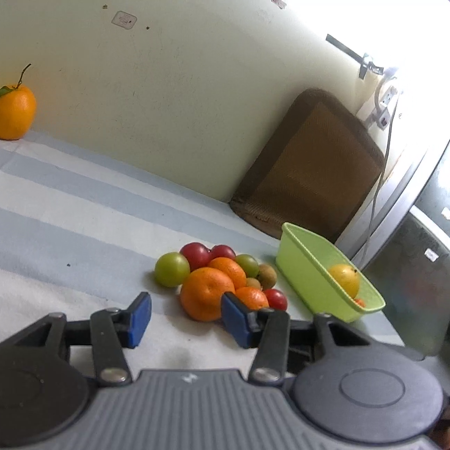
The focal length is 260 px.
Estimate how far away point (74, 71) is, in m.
0.301
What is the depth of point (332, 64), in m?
0.363
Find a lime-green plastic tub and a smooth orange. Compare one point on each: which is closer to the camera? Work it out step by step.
Lime-green plastic tub: pixel (305, 255), depth ≈ 29.4 cm
Smooth orange: pixel (205, 285), depth ≈ 18.1 cm
Depths: 18.1 < 29.4
Closer: smooth orange
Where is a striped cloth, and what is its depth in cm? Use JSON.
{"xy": [19, 232], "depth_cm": 16.4}
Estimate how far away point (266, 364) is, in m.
0.064
